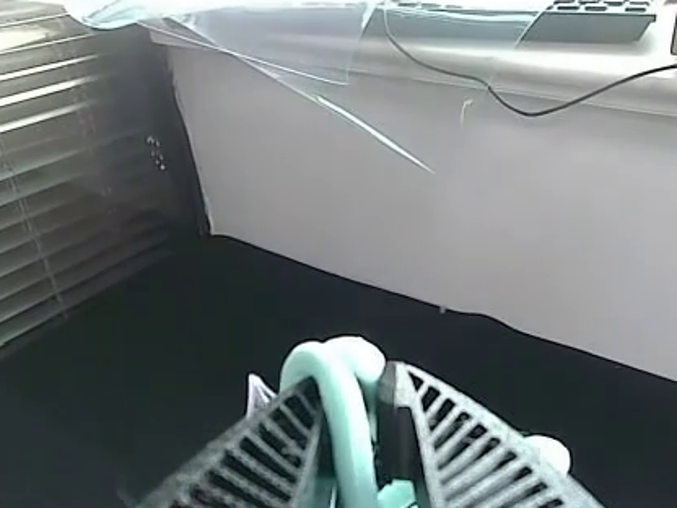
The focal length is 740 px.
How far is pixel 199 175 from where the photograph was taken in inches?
28.96

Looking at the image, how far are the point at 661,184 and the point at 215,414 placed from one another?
1.209 ft

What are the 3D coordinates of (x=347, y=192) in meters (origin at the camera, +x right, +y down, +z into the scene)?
(0.008, -0.052, 0.628)

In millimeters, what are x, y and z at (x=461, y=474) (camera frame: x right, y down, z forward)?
(17, 30, 100)

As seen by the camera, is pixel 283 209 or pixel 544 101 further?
pixel 283 209

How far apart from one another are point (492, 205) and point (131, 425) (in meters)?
0.32

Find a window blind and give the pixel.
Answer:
(5, 135)

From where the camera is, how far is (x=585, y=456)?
513 mm

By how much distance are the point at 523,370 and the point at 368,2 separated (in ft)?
0.99

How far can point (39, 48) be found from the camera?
0.66m

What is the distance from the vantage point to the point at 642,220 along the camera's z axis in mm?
483

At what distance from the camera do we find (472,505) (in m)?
0.10

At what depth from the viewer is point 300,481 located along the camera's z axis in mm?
104

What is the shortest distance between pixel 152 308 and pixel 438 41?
384mm

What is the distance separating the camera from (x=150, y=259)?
78.1 centimetres

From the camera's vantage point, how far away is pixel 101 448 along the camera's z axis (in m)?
0.57

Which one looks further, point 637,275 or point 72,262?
point 72,262
